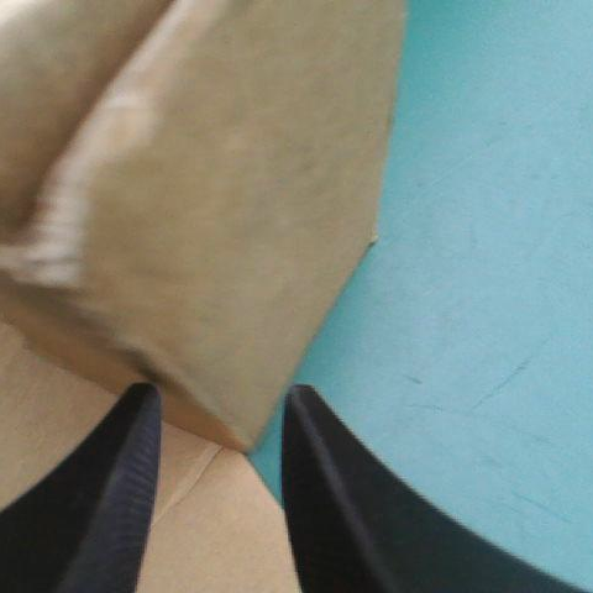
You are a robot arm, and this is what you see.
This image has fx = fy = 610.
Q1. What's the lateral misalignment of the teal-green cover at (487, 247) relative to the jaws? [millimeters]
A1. Right: 106mm

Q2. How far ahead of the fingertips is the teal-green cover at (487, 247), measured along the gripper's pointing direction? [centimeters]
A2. 13cm

